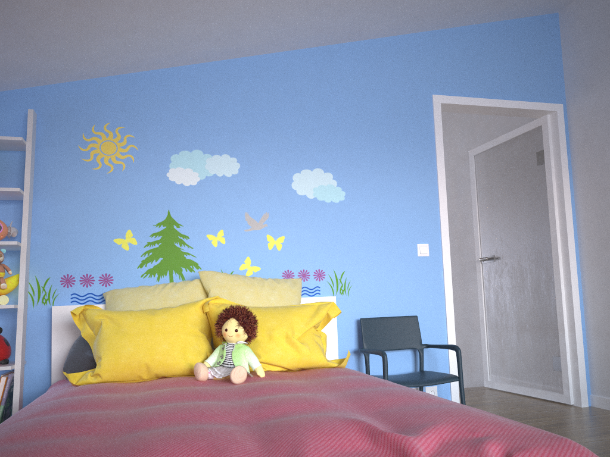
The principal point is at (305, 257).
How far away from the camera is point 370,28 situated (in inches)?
129

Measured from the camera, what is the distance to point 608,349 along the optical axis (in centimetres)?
347

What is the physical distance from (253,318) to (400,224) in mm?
1466

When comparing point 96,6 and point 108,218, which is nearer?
point 96,6

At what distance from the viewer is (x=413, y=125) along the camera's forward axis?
136 inches

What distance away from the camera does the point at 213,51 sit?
3031mm

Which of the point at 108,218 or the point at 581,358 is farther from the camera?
the point at 581,358

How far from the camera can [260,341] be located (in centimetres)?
234

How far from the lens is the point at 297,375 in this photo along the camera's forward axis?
89.5 inches

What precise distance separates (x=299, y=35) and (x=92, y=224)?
162 cm

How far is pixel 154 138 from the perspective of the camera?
3027mm

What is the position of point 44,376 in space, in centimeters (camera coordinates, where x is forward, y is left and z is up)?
(276, 136, -62)

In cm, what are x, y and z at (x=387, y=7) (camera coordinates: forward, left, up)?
(306, -48, 145)

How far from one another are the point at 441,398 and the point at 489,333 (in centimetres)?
296

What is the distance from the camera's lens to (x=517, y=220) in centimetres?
413

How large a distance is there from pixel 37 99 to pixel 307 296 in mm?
1866

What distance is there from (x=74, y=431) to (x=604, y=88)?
3.67 m

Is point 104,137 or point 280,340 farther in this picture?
point 104,137

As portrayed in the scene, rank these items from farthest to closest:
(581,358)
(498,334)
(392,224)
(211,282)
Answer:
(498,334), (581,358), (392,224), (211,282)

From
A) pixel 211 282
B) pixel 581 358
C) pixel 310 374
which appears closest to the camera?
pixel 310 374

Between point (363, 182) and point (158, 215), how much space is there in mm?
1274

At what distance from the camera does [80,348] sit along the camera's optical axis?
8.12 ft

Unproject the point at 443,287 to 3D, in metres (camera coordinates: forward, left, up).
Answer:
(3.41, -0.89, -0.20)
